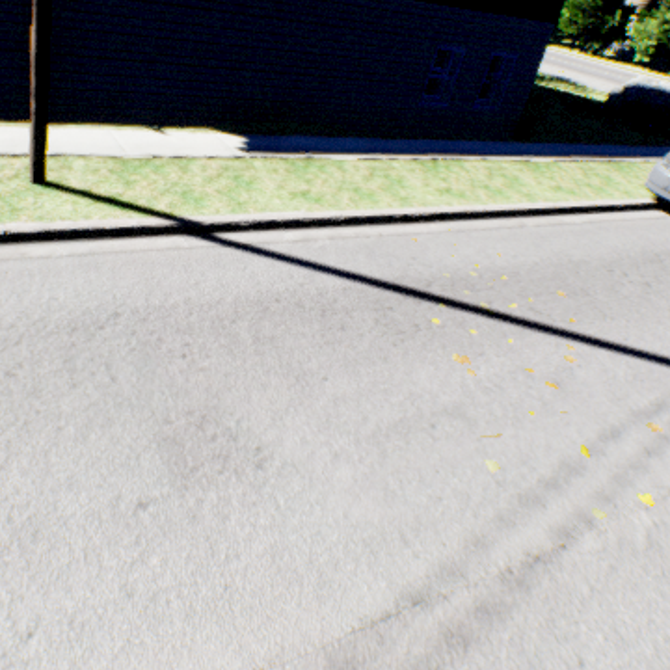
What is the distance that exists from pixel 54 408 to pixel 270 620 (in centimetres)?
191

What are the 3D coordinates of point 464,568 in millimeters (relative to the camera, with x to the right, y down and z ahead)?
(704, 1305, 3915)

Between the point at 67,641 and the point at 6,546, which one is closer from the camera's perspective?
the point at 67,641

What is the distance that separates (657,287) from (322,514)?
20.9 feet

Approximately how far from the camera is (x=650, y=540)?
455cm

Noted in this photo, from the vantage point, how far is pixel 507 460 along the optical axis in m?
4.80

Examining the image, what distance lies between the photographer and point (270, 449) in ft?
13.8

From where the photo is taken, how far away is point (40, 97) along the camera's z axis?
18.8ft

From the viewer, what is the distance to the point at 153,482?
371 cm

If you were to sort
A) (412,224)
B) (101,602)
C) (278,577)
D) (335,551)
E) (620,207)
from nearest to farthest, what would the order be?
(101,602)
(278,577)
(335,551)
(412,224)
(620,207)

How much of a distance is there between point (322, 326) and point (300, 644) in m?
2.86

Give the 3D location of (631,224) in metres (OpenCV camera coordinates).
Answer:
(4.81, -1.93, 10.57)

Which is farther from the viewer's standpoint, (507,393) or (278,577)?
(507,393)

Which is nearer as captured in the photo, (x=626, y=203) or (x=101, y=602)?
(x=101, y=602)

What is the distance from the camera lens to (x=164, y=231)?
6.34 metres

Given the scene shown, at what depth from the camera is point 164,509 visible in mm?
3596

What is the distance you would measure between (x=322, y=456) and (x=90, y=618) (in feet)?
5.84

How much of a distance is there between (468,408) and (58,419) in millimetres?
3151

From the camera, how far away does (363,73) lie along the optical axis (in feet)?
46.4

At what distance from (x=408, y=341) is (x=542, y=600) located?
7.91 feet

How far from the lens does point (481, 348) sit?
6012 millimetres

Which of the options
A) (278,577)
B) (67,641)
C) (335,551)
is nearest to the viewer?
(67,641)

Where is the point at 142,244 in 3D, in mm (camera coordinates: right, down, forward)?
(-2051, -957, 6040)
